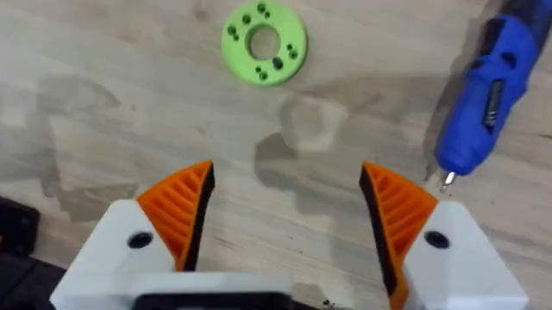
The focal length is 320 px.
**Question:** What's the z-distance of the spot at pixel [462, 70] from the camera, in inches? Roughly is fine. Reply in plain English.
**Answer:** The spot at pixel [462, 70] appears at a camera distance of 13 in.

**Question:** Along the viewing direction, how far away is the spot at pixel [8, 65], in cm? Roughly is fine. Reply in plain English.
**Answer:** The estimated depth of the spot at pixel [8, 65] from the camera is 38 cm.

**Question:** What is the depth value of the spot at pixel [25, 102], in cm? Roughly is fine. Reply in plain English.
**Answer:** The range from the camera to the spot at pixel [25, 102] is 39 cm.

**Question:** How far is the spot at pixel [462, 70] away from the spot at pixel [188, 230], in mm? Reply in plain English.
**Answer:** Between the spot at pixel [462, 70] and the spot at pixel [188, 230], the distance is 323 mm.

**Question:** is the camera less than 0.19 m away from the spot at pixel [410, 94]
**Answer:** No

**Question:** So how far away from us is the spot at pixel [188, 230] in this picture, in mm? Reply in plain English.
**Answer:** The z-distance from the camera to the spot at pixel [188, 230] is 128 mm.

